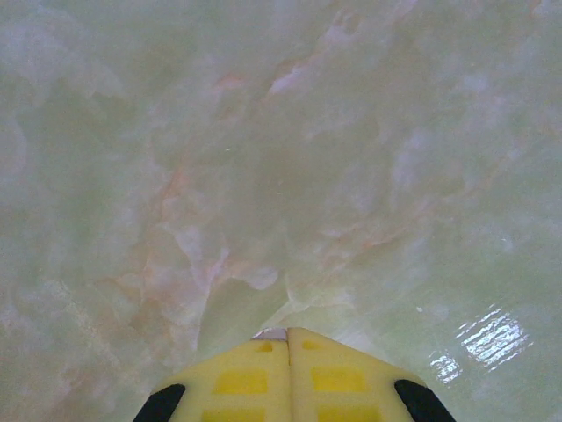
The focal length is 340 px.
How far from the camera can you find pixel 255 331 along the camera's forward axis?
0.458ft

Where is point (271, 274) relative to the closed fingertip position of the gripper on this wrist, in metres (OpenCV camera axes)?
(-0.006, -0.011, 0.044)

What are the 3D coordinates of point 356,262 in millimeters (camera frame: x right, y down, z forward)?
(28, 20, 132)

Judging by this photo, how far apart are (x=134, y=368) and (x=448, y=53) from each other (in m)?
0.179

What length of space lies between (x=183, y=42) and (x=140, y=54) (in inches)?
0.73

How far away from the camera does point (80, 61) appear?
0.141m

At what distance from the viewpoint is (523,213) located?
123 mm

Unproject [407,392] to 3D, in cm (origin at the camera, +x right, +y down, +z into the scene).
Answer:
(2.2, 3.2, 6.0)

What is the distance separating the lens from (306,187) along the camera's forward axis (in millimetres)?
133

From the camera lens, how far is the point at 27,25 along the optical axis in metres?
0.143

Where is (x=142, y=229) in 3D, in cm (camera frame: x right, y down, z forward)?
(-5.9, 0.7, 14.3)

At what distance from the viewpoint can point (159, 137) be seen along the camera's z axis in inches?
5.48

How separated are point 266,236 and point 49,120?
0.347 feet

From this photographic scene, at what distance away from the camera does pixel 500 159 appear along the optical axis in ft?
0.404

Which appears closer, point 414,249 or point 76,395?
point 414,249

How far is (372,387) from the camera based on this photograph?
63mm

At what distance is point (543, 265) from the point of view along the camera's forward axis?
0.406 ft

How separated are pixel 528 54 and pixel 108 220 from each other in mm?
173

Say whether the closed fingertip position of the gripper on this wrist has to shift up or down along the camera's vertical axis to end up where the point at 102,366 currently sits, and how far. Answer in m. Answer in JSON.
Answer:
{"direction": "down", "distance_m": 0.032}

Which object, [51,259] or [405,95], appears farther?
[51,259]

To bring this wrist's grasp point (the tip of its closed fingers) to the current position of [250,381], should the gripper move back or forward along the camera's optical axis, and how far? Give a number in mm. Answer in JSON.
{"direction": "back", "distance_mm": 20}

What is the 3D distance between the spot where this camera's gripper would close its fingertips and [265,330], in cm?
4.8

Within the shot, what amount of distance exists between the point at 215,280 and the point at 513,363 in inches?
4.68
